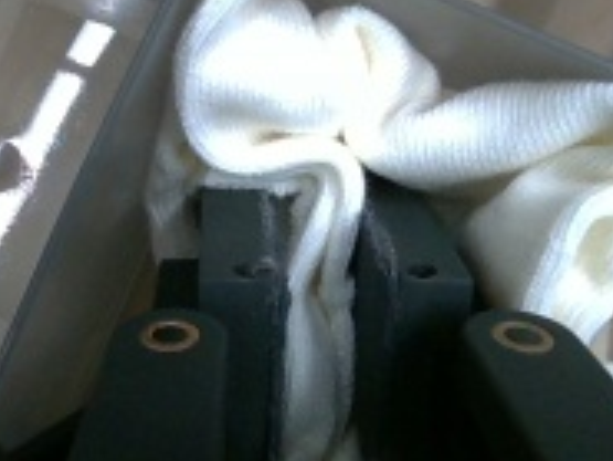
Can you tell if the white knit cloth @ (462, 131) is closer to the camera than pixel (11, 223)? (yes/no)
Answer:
yes
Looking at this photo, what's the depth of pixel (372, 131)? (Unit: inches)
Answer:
about 3.1 in
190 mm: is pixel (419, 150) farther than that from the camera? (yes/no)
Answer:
no
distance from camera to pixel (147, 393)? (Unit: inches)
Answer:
about 2.4 in
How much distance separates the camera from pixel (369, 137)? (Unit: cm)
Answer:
about 7.8 cm
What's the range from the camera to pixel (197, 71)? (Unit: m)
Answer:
about 0.070 m
